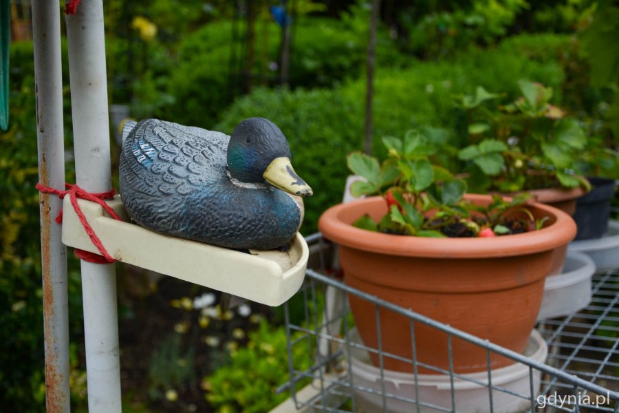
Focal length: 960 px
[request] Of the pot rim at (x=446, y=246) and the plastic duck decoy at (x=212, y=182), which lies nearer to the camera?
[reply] It's the plastic duck decoy.
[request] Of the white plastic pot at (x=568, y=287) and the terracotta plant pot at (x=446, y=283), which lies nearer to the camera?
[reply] It's the terracotta plant pot.
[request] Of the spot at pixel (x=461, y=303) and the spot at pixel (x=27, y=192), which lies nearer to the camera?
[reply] It's the spot at pixel (x=461, y=303).
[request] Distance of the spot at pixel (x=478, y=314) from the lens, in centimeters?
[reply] Depth: 117 cm.
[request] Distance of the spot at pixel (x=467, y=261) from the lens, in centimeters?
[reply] The depth is 115 cm.
